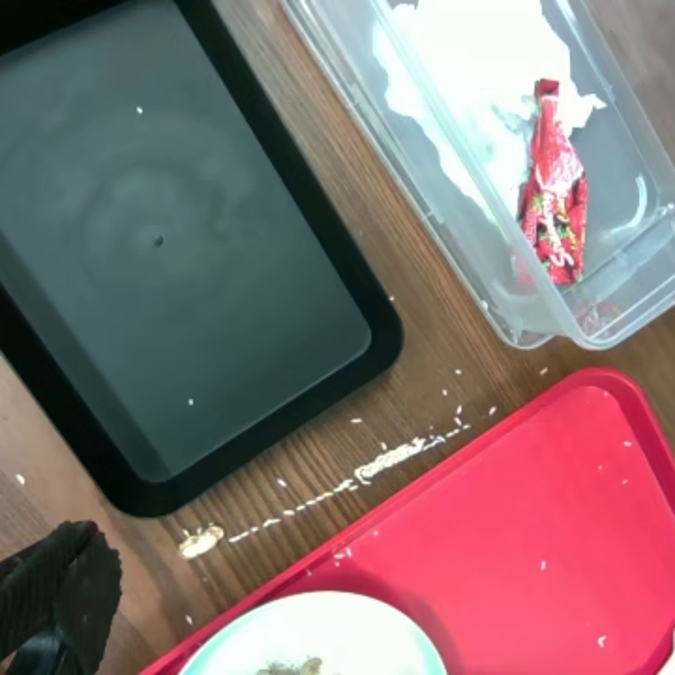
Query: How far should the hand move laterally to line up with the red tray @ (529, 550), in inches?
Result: About 3.4 inches to the right.
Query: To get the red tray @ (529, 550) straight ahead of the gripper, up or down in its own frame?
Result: Move the gripper down.
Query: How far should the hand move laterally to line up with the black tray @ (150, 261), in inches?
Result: About 5.9 inches to the left.
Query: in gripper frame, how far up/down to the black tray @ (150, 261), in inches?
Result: Go 1.7 inches down.
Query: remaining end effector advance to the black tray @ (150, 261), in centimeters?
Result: Around 26.9 centimeters forward.
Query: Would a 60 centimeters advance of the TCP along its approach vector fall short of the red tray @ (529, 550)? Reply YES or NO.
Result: NO.
